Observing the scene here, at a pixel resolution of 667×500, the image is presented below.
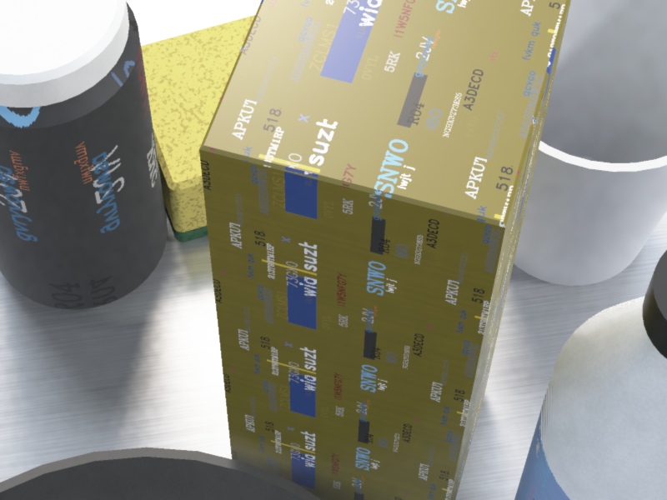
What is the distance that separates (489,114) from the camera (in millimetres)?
341

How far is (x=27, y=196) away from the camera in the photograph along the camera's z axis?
19.30 inches

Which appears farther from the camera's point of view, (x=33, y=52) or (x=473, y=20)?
(x=33, y=52)

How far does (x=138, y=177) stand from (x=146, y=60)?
0.075 meters

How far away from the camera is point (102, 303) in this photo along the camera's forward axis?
1.811ft

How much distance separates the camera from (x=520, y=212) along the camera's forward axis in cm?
40.8

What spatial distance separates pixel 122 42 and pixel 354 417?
13.1 centimetres

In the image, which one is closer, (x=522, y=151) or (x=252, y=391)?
(x=522, y=151)

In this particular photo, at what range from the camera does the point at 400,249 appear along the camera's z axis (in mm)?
347

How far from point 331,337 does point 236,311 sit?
2.5 cm

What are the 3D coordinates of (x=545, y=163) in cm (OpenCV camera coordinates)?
(6.6, -2.7, 49.0)

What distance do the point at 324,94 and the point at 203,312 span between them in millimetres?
227

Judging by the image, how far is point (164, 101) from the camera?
56.0 centimetres

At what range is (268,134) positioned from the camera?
337mm

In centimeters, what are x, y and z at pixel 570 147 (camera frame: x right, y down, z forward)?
(8.9, -3.8, 58.9)

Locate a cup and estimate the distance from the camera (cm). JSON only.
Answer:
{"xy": [604, 124], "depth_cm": 57.6}

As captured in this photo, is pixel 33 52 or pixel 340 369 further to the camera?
pixel 33 52

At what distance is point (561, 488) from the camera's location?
0.405 m
